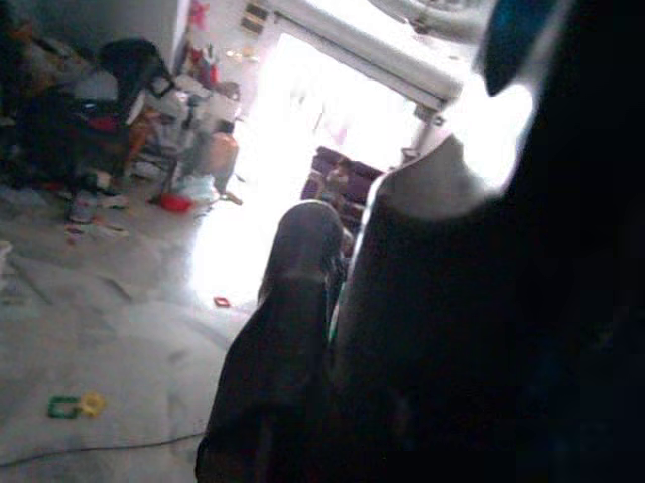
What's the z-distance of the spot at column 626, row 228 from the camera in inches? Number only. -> 2.6
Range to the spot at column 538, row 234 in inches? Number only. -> 2.7
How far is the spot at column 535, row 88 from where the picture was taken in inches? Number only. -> 2.9
